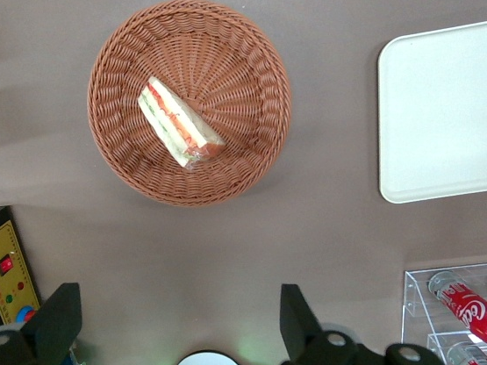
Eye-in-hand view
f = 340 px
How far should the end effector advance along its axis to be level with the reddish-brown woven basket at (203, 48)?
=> Close to 37.0 centimeters.
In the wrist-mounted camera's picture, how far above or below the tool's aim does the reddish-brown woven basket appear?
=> Moving 18.6 centimeters up aligns it.
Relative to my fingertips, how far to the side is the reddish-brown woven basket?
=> Best guess: 0.6 centimeters to the right.
